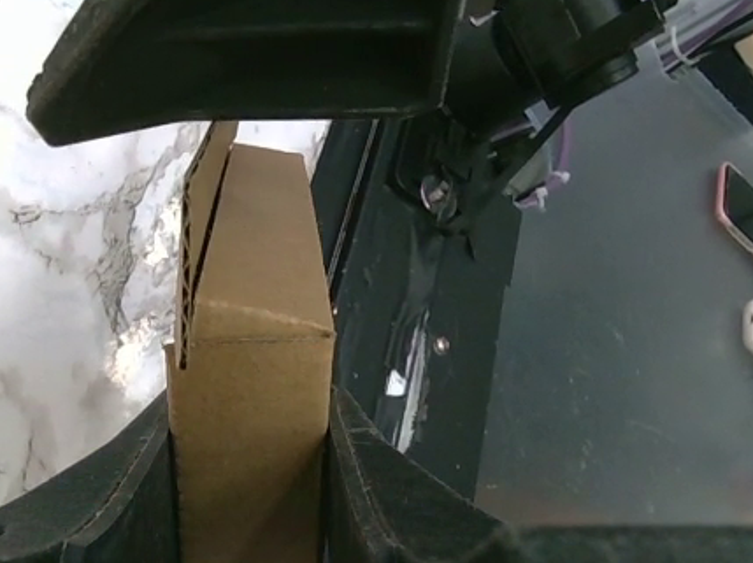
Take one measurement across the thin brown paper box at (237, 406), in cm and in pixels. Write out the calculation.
Real size: about 2.5 cm
Edges: (169, 406), (327, 406)
Apparent size = 327 - 169 = 158 px
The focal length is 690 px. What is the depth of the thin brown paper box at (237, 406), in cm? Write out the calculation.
Distance = focal length * real size / apparent size = 690 * 2.5 / 158 = 10.9 cm
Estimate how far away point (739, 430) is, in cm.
58.6
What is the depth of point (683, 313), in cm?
58.4
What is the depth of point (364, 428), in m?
0.114
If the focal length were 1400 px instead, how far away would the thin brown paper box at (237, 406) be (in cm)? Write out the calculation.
Distance = focal length * real size / apparent size = 1400 * 2.5 / 158 = 22.2 cm
